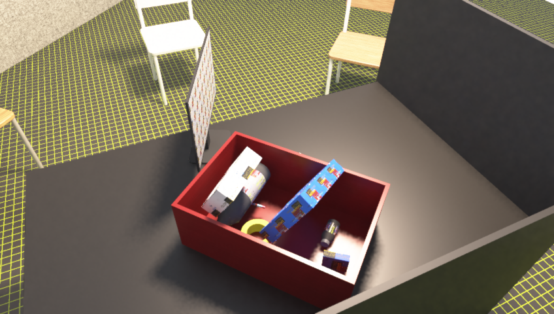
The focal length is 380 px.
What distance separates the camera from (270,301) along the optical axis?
1.213 meters

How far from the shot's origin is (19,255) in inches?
80.44

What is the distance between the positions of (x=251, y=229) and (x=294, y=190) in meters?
0.249

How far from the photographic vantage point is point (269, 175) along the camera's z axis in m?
1.454

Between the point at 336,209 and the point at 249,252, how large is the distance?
44.4 centimetres

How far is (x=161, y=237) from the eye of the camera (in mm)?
1375

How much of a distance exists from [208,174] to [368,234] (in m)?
0.579

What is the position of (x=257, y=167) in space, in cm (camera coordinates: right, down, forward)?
(-7.4, 4.0, 142.6)

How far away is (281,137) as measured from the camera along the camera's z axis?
69.78 inches

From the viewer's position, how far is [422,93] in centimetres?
182.3

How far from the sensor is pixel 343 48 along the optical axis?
9.122 feet

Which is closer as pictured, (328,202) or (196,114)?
(196,114)

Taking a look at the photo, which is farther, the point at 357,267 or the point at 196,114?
the point at 196,114

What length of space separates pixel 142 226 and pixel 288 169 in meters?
0.580

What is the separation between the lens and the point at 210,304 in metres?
1.202

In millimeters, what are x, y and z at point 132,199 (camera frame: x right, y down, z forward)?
(-566, 167, 1495)

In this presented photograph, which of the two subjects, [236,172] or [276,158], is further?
[276,158]
